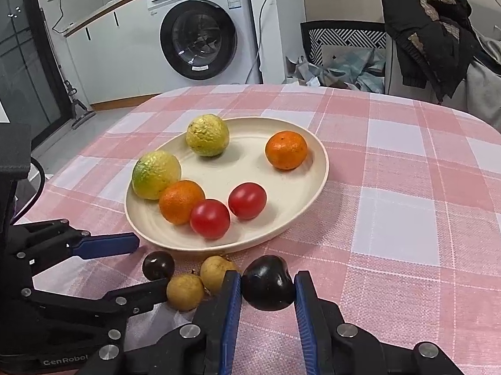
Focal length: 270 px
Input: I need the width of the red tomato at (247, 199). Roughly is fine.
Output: 3 centimetres
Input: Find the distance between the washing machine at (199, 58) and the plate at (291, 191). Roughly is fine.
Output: 139 centimetres
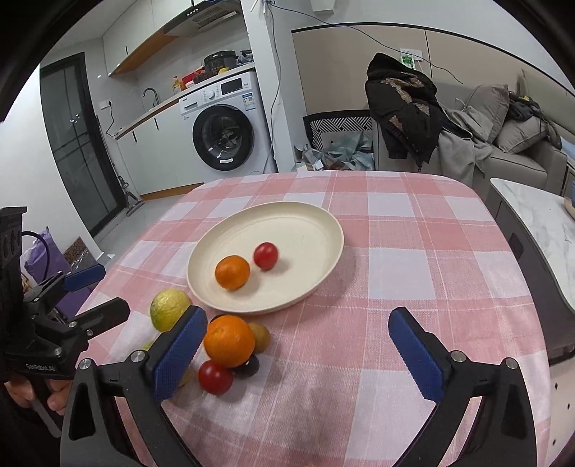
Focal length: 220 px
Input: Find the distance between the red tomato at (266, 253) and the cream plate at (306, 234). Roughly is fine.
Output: 7 centimetres
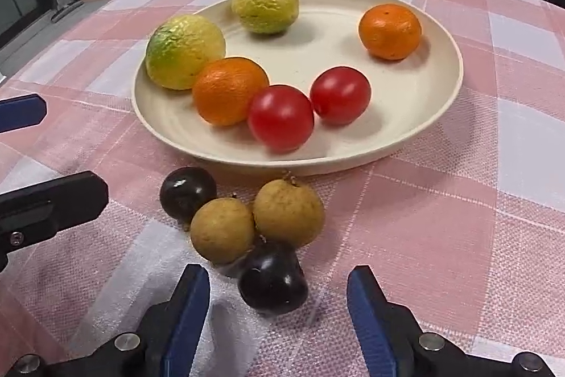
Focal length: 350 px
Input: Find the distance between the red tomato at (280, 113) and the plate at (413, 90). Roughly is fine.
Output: 9 centimetres
